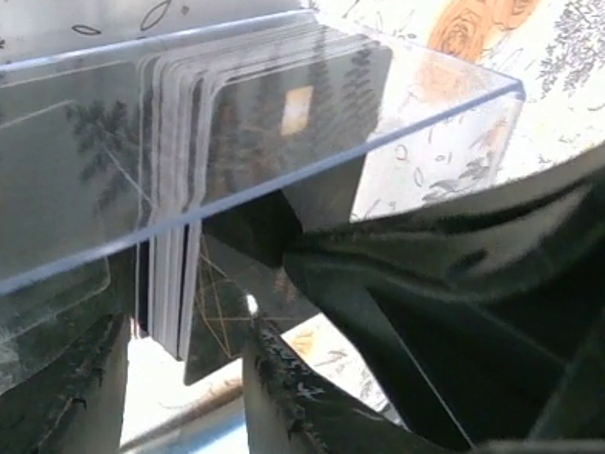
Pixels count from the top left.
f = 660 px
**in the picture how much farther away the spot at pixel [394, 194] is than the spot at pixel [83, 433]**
7.9 inches

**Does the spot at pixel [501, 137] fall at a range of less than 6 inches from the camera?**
No

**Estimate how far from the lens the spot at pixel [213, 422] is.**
9.9 inches

